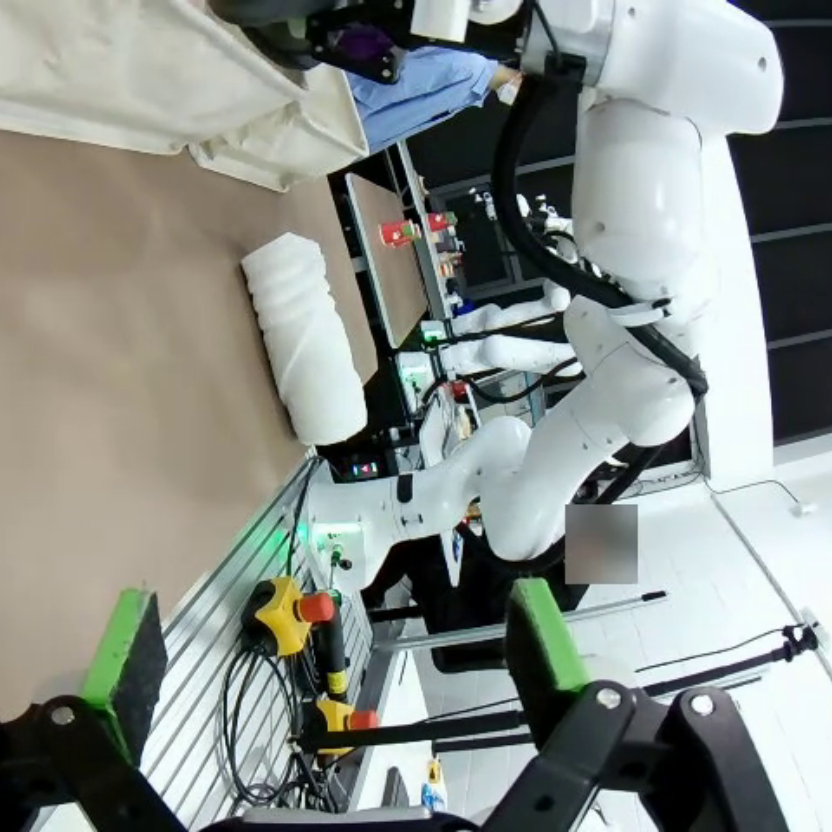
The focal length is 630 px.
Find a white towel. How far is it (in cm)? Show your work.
Location: (307, 338)
Endpoints: (272, 241), (340, 441)
Size in the image = sqrt((340 - 272)**2 + (441 - 241)**2) = 211 px
True size ~ 20.9 cm
Depth = focal length * true size / size in the image = 630 * 20.9 / 211 = 62.4 cm
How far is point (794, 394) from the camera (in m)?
3.85
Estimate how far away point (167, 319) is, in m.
0.46
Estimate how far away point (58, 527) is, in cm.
30.9
